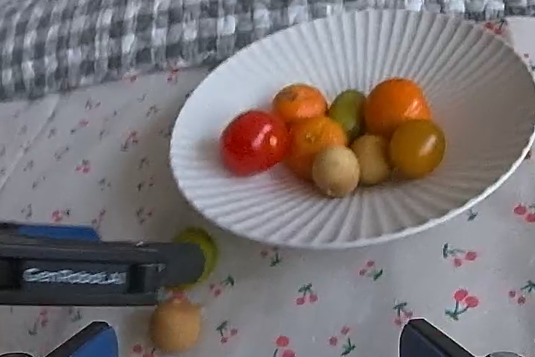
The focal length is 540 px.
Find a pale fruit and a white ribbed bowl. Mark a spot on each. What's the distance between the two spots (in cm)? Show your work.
Pale fruit: pixel (337, 167), depth ≈ 27.4 cm
White ribbed bowl: pixel (478, 85), depth ≈ 30.2 cm
Gap in the image plane ≈ 10.5 cm
Depth gap = 30.2 − 27.4 = 2.8 cm
Total distance = √(gap in the image plane² + depth gap²) = √(10.5² + 2.8²) = 10.9 cm
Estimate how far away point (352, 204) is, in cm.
27.5
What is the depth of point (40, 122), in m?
0.480
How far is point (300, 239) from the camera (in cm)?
24.0
